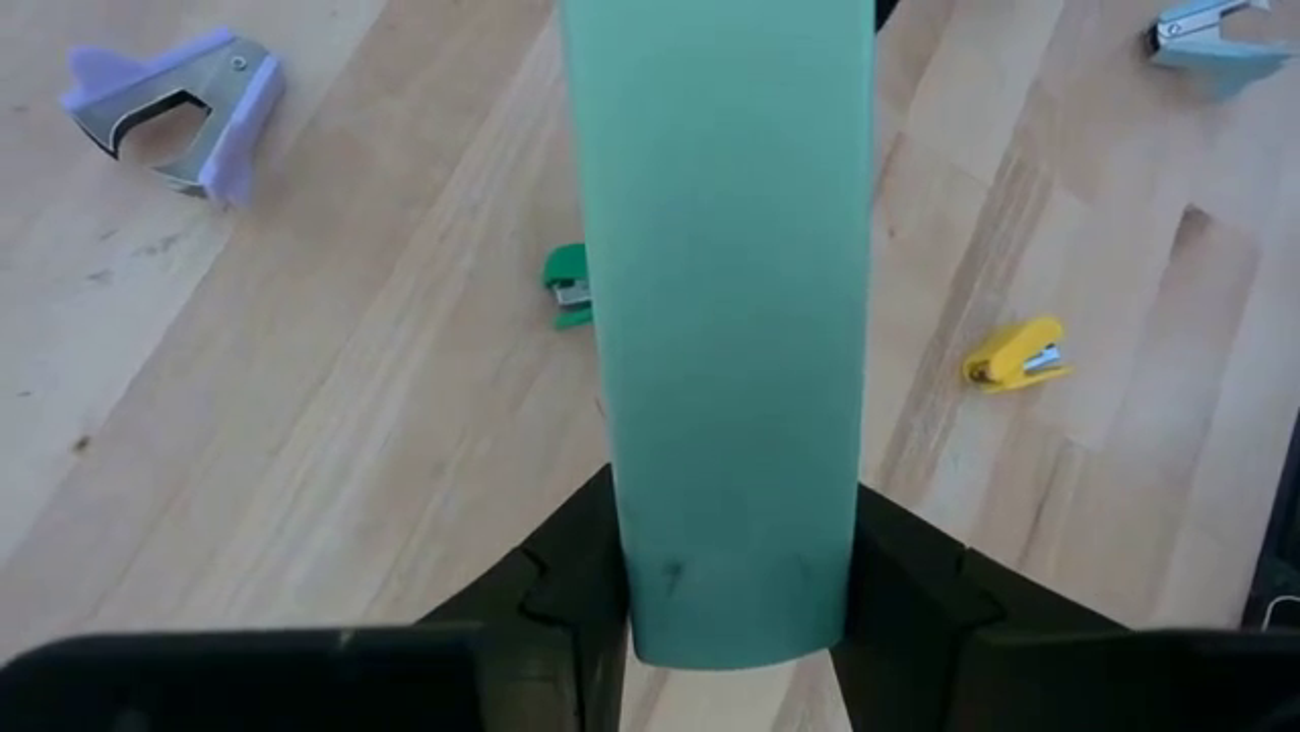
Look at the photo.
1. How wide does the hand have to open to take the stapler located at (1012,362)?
2.3 cm
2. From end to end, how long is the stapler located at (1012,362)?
3.7 cm
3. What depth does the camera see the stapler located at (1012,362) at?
24.9 cm
